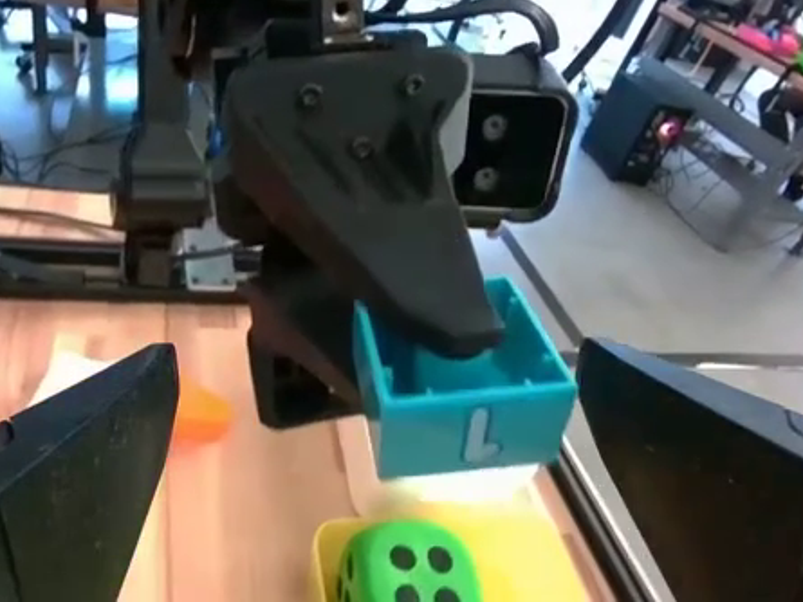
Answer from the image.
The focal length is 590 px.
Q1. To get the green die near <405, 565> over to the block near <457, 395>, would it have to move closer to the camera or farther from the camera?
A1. closer

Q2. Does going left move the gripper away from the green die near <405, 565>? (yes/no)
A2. yes

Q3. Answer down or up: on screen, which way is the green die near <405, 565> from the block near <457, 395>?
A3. down

